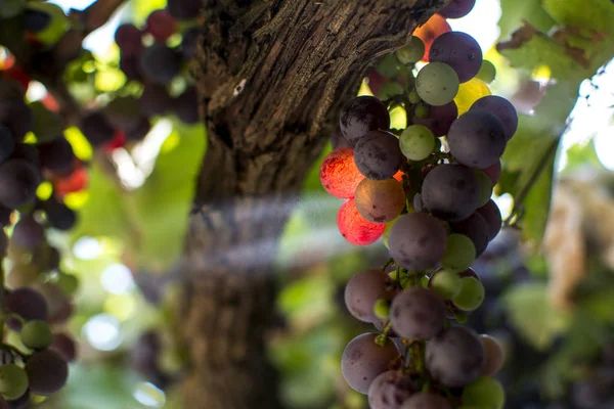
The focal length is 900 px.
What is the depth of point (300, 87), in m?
0.265
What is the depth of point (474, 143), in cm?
22.5
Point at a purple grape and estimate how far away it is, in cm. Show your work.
Pixel: (365, 361)
Edges: (347, 381), (388, 339)
Span in pixels = √((388 − 347)² + (381 − 339)²) = 59 px
Actual span ≈ 1.5 cm
Depth = focal length × actual span ÷ span in pixels = 900 × 1.5 ÷ 59 = 22.9 cm
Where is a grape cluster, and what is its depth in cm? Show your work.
Pixel: (422, 228)
Edges: (419, 406), (449, 4)
Span in pixels = √((449 − 419)² + (406 − 4)²) = 403 px
Actual span ≈ 10.4 cm
Depth = focal length × actual span ÷ span in pixels = 900 × 10.4 ÷ 403 = 23.2 cm
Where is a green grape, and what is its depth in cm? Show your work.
Pixel: (437, 84)
Edges: (430, 63), (444, 104)
Span in pixels = √((444 − 430)² + (104 − 63)²) = 43 px
Actual span ≈ 1.1 cm
Depth = focal length × actual span ÷ span in pixels = 900 × 1.1 ÷ 43 = 23.0 cm
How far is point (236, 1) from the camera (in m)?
0.261
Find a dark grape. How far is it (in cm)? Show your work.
Pixel: (418, 241)
Edges: (397, 263), (437, 219)
Span in pixels = √((437 − 397)² + (263 − 219)²) = 59 px
Actual span ≈ 1.4 cm
Depth = focal length × actual span ÷ span in pixels = 900 × 1.4 ÷ 59 = 21.4 cm
